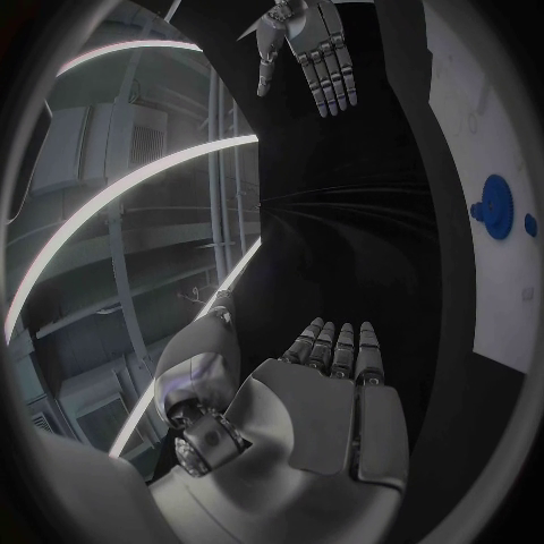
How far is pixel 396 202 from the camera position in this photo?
793mm

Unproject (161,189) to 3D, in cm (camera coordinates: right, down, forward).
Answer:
(-171.6, -101.9, 183.3)

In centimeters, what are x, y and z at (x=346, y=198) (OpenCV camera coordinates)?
(53.5, -44.0, 100.7)

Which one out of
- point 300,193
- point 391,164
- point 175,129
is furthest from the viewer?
point 175,129

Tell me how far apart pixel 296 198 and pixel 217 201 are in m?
1.48

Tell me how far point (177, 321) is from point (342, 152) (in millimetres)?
2925

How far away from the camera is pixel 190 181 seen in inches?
85.41

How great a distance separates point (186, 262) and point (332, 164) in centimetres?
223.8

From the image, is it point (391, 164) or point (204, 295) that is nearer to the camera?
point (391, 164)

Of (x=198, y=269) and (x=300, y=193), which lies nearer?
(x=300, y=193)

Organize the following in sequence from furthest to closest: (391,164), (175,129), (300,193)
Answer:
(175,129), (300,193), (391,164)

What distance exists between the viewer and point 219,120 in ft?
6.18

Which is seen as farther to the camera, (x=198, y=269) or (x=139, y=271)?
(x=198, y=269)

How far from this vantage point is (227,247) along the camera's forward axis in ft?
7.66

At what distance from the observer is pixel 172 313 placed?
2.22 m

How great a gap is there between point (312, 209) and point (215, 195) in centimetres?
166.7

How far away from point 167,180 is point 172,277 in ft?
3.99

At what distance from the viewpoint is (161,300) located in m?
2.07

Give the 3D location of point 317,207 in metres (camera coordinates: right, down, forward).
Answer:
(0.350, -0.415, 1.144)

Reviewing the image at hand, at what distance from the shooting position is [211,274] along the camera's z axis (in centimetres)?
256.3

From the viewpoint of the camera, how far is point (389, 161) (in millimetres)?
789

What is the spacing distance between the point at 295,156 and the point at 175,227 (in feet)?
5.83

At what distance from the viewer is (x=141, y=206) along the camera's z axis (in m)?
1.62
